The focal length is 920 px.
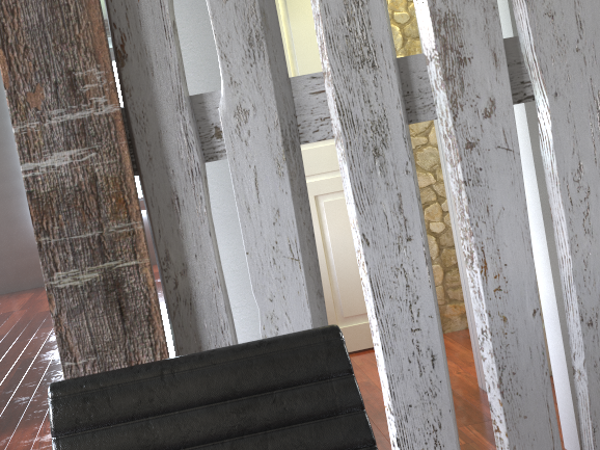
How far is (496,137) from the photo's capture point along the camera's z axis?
1.65 meters

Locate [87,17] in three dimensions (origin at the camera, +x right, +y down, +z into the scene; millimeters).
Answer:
(-348, -340, 1484)

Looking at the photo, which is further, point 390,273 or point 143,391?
point 390,273

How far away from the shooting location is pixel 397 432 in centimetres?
166

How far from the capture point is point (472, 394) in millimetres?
4175

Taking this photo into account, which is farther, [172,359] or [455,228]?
[455,228]

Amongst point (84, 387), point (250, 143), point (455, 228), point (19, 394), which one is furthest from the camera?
point (19, 394)

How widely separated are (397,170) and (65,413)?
2.36 ft

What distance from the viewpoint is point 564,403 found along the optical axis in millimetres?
3315

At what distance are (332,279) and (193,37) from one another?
137 inches

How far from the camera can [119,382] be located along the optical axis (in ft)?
4.10

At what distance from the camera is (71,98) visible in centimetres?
149

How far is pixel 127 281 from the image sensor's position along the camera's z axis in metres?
1.53

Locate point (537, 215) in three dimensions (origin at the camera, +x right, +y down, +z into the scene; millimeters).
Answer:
(814, -33, 3214)

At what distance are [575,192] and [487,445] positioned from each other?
207cm

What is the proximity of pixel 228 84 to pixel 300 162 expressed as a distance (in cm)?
18

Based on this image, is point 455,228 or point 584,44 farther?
point 455,228

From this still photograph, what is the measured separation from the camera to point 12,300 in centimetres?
1020

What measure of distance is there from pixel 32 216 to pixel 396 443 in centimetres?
76

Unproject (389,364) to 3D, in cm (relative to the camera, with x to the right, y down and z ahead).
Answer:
(16, 25, 165)

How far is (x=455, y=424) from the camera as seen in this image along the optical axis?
1686 millimetres

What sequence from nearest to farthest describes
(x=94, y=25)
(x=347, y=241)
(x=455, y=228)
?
(x=94, y=25)
(x=455, y=228)
(x=347, y=241)

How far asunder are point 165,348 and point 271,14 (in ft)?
1.97
